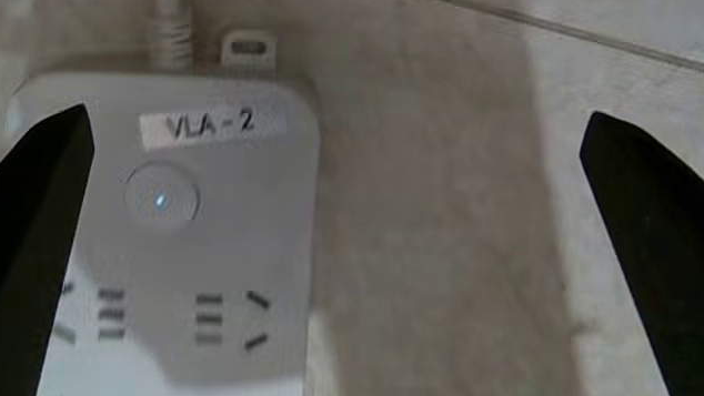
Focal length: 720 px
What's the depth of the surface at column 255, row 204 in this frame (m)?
0.185 m

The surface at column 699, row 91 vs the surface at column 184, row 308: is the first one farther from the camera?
Yes

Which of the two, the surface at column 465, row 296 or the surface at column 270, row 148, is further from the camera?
The surface at column 465, row 296

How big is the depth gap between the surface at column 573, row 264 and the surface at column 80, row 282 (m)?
0.058 m

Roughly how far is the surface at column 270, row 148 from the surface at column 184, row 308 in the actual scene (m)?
0.048 m

